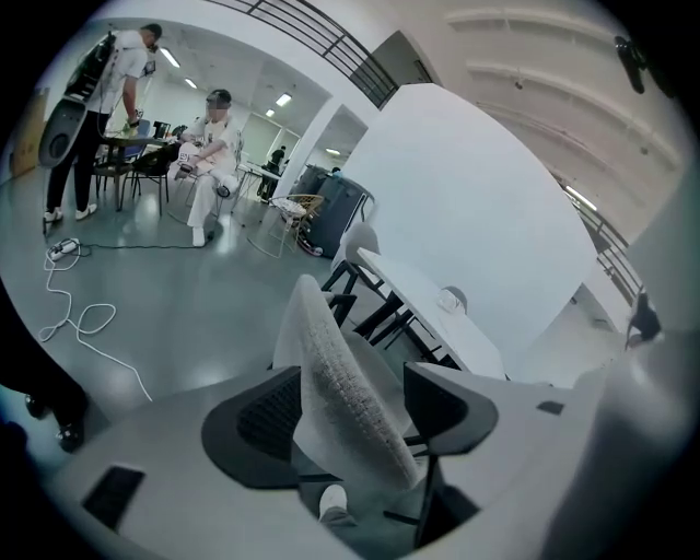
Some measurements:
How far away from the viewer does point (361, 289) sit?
114.0 centimeters.
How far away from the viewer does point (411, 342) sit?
175.3 centimeters.
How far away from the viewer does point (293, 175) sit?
262.3 centimeters.
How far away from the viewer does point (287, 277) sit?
143.0 centimeters.
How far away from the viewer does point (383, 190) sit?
222.8 centimeters.
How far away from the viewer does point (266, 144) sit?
504.5 centimeters.
